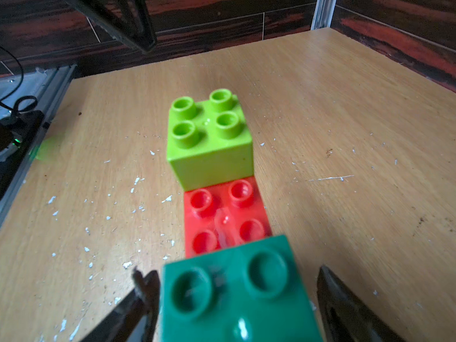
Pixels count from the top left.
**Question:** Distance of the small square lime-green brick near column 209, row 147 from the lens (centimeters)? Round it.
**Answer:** 7 cm.

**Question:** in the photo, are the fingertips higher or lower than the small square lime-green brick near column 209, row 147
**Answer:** Lower.

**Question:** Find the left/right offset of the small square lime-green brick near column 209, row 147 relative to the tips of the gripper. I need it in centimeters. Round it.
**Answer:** Left 1 cm.

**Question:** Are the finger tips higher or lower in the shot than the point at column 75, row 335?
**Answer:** Higher.

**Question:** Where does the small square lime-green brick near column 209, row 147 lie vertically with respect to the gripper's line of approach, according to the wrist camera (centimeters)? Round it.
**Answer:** Up 6 cm.

